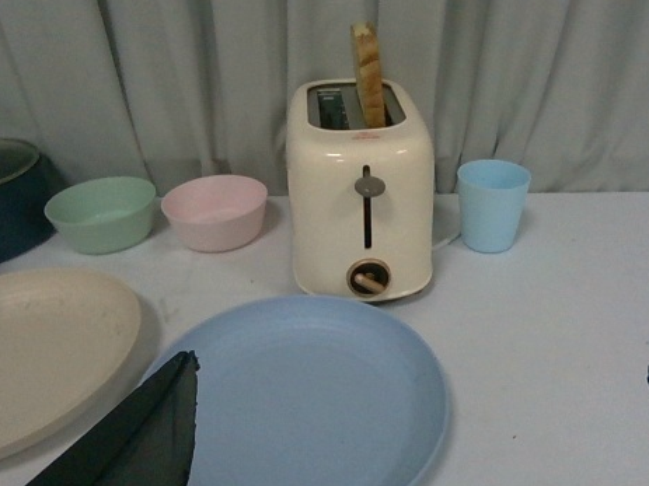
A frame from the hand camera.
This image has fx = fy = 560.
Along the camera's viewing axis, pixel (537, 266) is 58.1 cm out.
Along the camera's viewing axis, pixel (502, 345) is 48.4 cm out.
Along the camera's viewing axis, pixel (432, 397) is 41.5 cm out.
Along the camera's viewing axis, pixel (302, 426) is 41.3 cm out.
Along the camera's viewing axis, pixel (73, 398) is 45.2 cm out.
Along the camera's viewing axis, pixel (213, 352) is 47.5 cm out.
